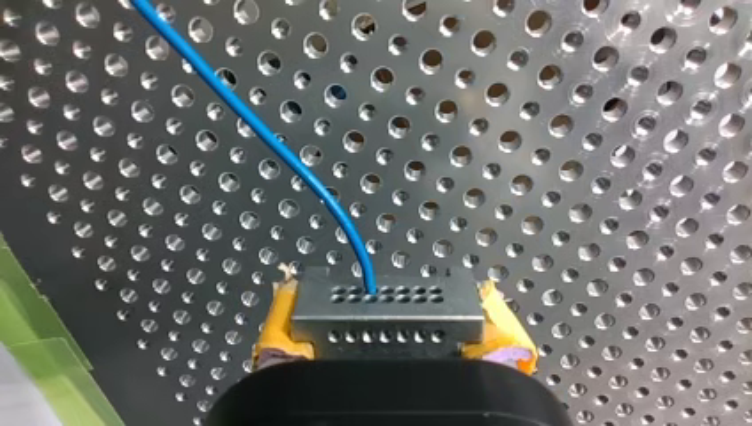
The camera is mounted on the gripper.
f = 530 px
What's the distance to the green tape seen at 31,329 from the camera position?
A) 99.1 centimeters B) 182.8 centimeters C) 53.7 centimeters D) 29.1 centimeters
D
